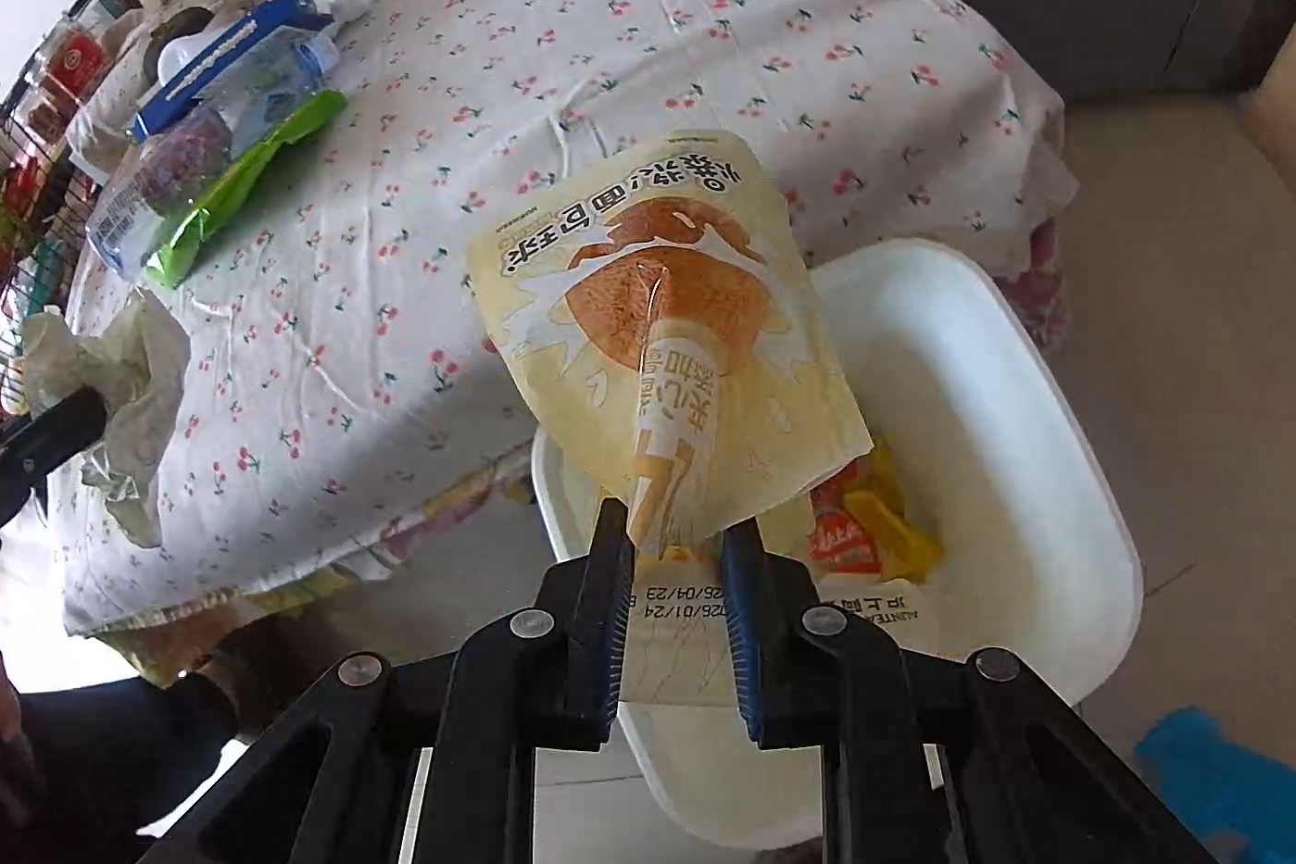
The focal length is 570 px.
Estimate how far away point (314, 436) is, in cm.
21.5
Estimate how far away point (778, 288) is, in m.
0.13
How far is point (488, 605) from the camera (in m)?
0.48
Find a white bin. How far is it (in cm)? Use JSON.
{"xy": [1041, 572], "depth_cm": 24.6}
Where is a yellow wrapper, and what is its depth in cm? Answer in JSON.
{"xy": [650, 305], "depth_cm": 12.0}
